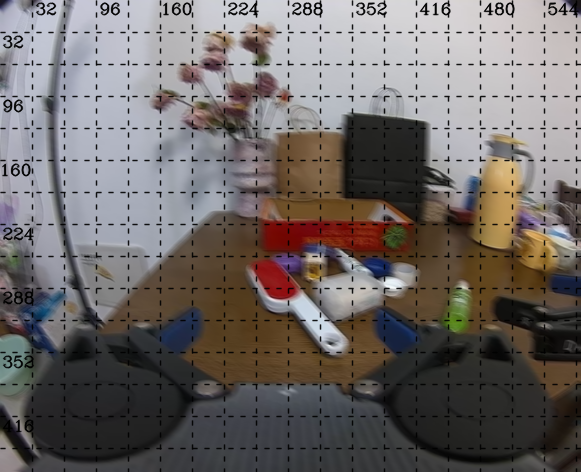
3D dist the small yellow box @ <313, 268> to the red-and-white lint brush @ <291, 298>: 97 millimeters
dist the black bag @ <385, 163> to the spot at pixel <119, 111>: 968 millimeters
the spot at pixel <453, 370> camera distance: 59 millimeters
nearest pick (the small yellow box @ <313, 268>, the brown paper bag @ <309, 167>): the small yellow box
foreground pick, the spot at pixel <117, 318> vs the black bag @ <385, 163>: the spot at pixel <117, 318>
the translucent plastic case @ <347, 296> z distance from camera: 340 millimeters
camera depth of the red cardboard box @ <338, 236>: 553 millimeters
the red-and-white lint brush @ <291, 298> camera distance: 357 millimeters
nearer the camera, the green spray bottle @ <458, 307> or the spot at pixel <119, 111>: the green spray bottle @ <458, 307>
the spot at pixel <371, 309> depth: 370 millimeters
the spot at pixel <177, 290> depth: 417 millimeters
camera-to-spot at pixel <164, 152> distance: 856 millimeters
